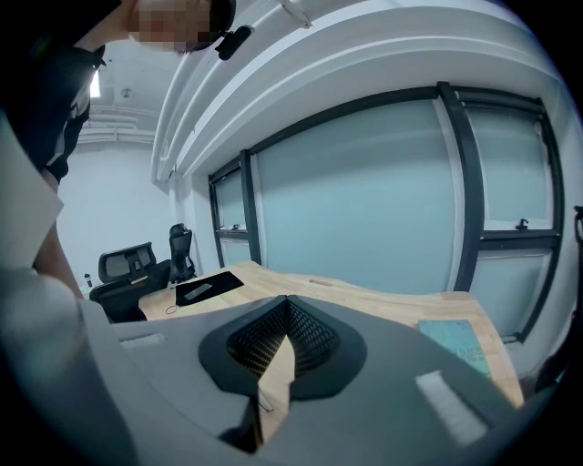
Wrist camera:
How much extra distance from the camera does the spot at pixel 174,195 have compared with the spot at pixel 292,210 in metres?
approximately 0.819m
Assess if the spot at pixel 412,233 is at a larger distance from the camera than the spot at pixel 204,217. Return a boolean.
false
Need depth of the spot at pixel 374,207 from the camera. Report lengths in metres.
approximately 0.760m
